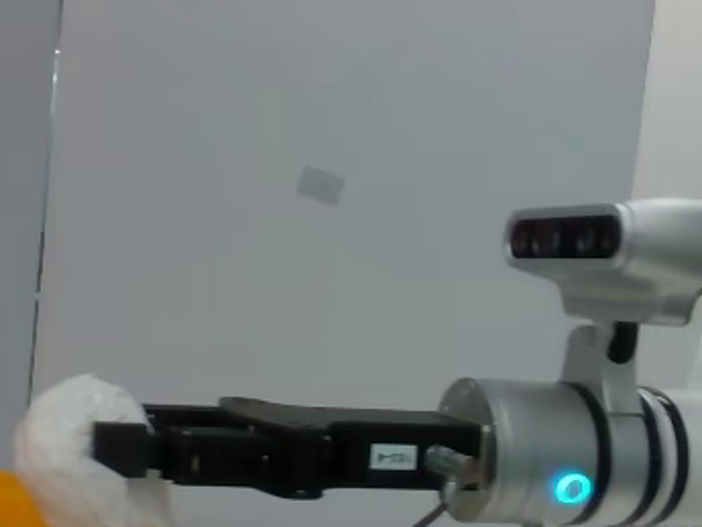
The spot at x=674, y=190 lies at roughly 2350 mm from the camera.
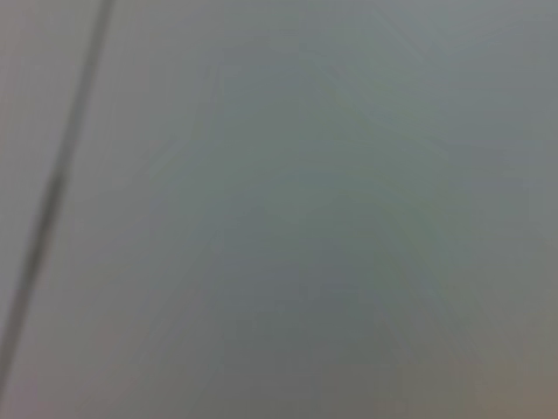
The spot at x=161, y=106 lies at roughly 328 mm from the camera.
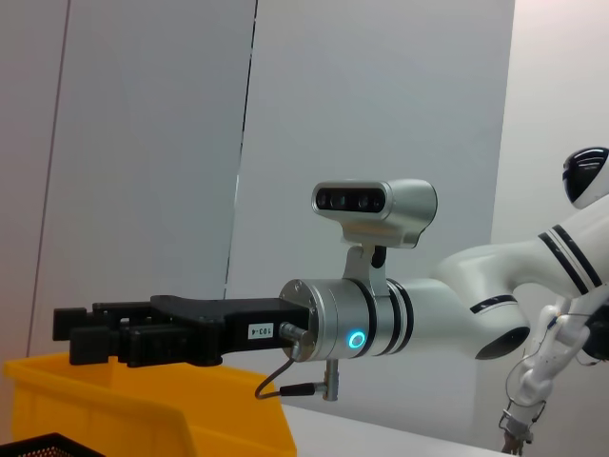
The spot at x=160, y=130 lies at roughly 740 mm from the camera.
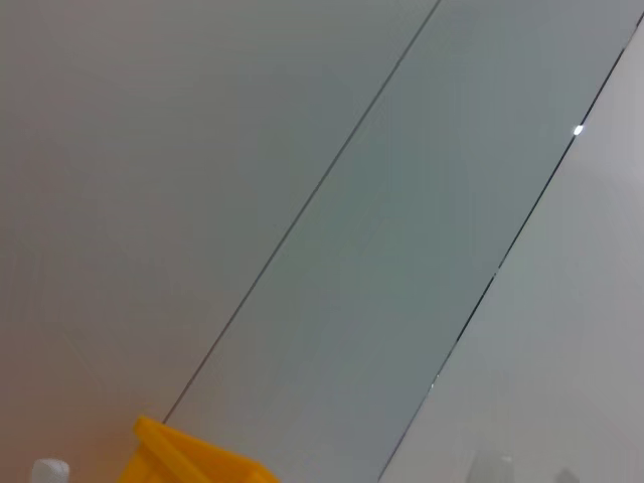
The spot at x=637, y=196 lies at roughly 841 mm from the camera.
